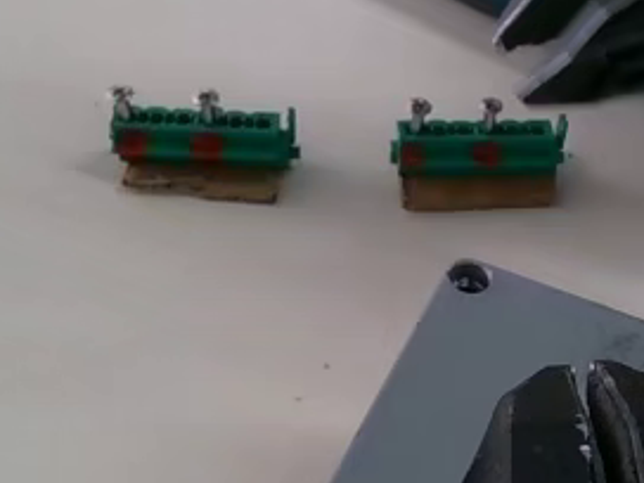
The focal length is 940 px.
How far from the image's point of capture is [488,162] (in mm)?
256

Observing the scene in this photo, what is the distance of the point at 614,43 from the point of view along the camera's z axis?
23.8 cm

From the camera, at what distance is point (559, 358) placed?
0.161 meters

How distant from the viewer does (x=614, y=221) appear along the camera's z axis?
0.840 ft

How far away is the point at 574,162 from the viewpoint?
0.272 m

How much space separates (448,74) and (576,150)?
0.167 feet

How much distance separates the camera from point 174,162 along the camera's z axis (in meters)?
0.268

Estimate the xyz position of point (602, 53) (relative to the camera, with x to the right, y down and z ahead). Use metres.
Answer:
(0.074, -0.050, 0.241)

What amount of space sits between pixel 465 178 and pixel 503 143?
0.051 feet

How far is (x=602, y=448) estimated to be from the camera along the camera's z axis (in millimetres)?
76

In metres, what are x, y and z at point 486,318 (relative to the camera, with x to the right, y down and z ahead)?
(0.030, 0.014, 0.167)

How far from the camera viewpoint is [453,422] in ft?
0.496

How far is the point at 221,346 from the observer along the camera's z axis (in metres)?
0.232

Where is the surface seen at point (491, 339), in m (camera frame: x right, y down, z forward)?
(0.030, 0.018, 0.164)
